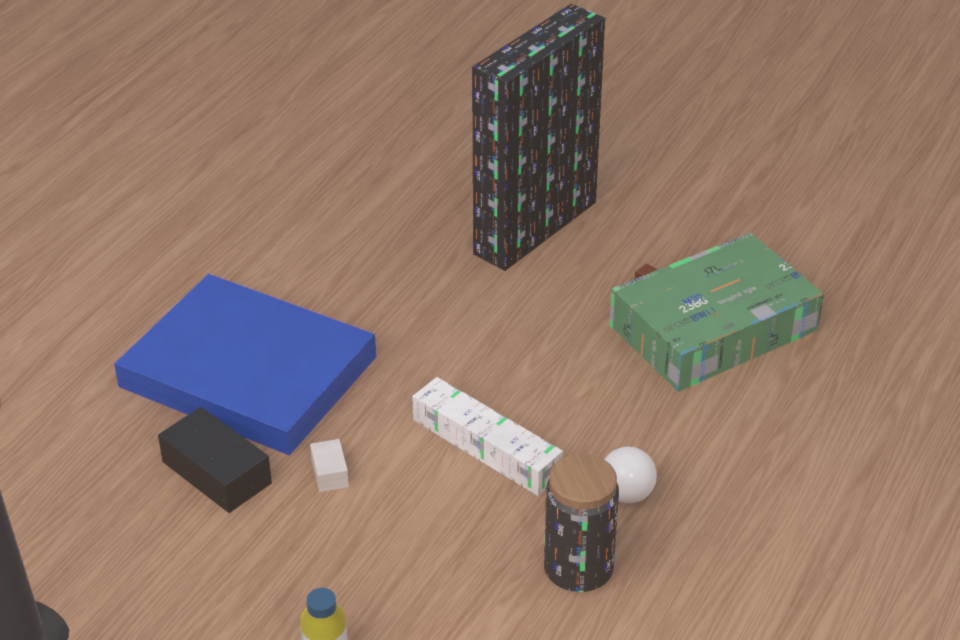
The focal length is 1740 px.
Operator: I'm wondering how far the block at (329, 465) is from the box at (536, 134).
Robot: Roughly 1.7 ft.
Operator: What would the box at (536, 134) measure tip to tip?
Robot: Roughly 1.0 ft.
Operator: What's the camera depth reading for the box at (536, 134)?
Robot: Roughly 7.3 ft.
